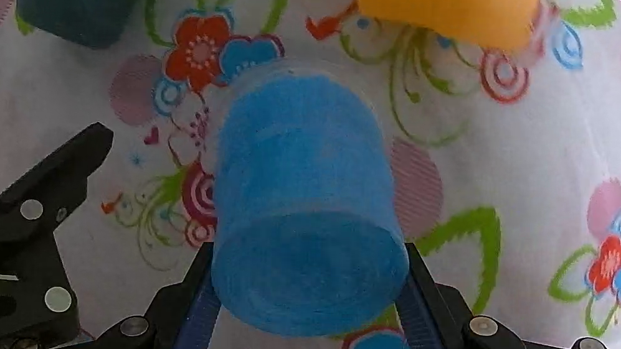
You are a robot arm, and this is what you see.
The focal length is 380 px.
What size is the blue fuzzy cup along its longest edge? 0.080 m
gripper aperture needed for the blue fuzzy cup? 0.049 m
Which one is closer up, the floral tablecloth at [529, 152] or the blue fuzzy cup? the blue fuzzy cup
